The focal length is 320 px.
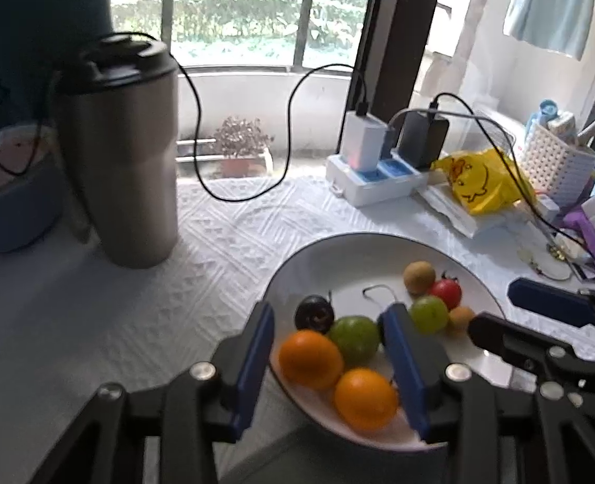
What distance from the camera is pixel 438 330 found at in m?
0.20

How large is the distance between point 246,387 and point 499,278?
28.8 cm

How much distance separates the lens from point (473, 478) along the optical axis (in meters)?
0.04

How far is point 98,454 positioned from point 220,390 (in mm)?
39

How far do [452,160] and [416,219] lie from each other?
0.08m

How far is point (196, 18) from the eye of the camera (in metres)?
1.35

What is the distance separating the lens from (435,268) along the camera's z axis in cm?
24.9

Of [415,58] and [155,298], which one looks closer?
[155,298]

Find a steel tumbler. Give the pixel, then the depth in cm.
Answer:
(119, 154), 17.3 cm

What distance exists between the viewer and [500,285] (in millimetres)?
266

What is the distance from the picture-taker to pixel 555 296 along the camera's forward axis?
0.432ft

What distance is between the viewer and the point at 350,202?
13.40 inches

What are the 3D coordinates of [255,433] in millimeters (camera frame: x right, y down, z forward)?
(-27, 112, 163)

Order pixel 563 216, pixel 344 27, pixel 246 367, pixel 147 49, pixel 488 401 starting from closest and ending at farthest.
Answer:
pixel 488 401, pixel 246 367, pixel 147 49, pixel 563 216, pixel 344 27

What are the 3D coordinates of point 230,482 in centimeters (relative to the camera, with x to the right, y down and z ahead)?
(-4.0, 13.1, 13.6)

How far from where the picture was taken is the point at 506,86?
5.406 feet

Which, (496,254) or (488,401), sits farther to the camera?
(496,254)

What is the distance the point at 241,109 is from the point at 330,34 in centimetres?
70.3

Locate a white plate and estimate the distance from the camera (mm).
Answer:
(344,254), 254 mm
